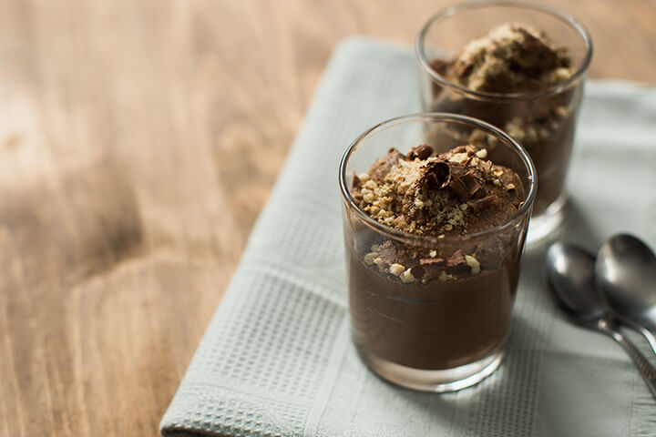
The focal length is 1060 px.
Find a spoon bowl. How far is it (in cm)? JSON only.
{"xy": [574, 282], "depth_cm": 44.1}
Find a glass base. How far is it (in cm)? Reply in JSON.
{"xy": [435, 376], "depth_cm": 41.0}
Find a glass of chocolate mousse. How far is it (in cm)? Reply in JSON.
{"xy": [435, 247], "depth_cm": 36.6}
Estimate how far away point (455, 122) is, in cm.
41.0
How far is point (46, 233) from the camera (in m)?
0.488
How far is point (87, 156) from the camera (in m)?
0.532
